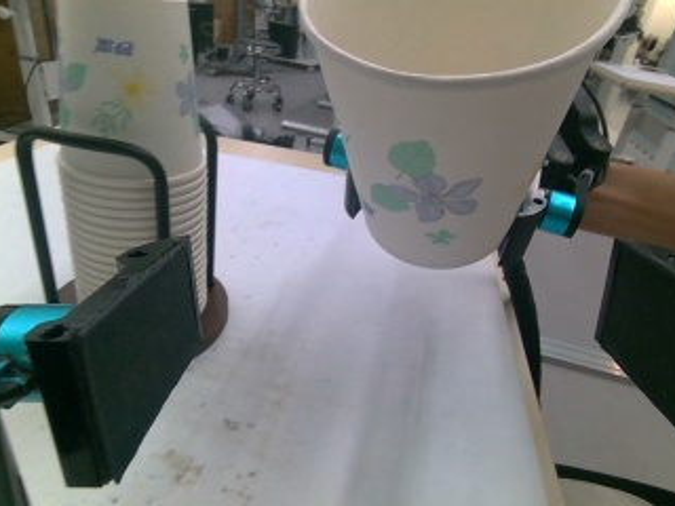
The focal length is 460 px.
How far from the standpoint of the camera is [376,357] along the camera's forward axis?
0.30 m

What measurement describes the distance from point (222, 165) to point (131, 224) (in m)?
0.34

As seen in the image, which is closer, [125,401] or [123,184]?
[125,401]

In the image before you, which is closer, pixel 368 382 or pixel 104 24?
pixel 104 24

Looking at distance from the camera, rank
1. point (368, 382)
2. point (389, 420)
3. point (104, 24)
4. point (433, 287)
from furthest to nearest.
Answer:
point (433, 287) → point (368, 382) → point (389, 420) → point (104, 24)

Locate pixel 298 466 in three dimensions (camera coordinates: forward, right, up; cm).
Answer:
(22.2, -1.9, -10.4)

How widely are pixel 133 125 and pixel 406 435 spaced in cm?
20.6

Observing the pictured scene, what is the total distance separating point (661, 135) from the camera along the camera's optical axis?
8.513ft

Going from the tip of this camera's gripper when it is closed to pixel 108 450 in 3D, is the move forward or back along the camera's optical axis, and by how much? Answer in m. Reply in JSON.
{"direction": "back", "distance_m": 0.045}

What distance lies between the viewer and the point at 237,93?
3.27 m

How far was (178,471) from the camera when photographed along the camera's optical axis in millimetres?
212

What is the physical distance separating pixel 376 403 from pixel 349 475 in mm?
50

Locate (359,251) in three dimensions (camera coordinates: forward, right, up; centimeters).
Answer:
(41.8, 2.1, 0.1)

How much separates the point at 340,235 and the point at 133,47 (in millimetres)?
270

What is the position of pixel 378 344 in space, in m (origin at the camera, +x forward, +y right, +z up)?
(0.308, 0.028, -0.062)

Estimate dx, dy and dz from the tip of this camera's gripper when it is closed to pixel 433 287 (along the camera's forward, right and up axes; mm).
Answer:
(269, 66, -23)

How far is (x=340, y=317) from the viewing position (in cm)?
33.1

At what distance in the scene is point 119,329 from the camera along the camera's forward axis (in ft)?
0.23

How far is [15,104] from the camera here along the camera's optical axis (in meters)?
2.21

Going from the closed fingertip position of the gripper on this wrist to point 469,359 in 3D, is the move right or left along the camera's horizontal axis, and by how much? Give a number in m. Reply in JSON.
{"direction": "right", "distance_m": 0.075}

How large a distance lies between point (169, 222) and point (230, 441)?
0.11 meters

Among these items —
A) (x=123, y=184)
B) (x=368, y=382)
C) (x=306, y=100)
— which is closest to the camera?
(x=123, y=184)

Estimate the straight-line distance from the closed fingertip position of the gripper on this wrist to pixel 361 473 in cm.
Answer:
15.0

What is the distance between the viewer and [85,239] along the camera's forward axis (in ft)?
0.77

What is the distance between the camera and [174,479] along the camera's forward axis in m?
0.21

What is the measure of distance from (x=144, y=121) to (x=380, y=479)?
0.664 ft

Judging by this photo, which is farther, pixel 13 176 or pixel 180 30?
pixel 13 176
